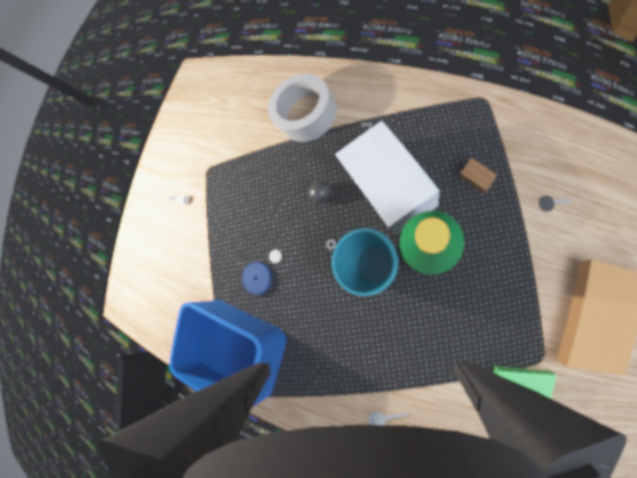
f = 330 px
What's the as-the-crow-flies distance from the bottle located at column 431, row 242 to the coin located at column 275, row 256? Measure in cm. 30.0 cm
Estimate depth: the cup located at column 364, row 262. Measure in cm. 46.6 cm
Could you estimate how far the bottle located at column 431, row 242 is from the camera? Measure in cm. 26.9 cm
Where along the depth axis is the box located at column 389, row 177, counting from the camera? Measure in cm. 38.8 cm
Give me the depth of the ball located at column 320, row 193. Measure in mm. 471 mm
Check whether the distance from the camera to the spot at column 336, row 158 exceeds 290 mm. yes
